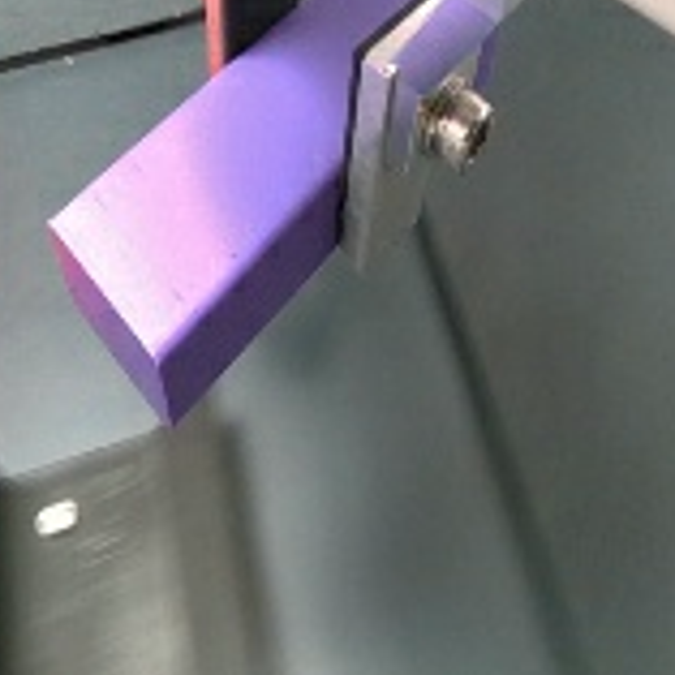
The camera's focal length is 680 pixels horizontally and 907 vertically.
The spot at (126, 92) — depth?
0.389 m

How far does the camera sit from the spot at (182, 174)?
0.140 m

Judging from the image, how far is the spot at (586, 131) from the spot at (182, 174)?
0.214 m

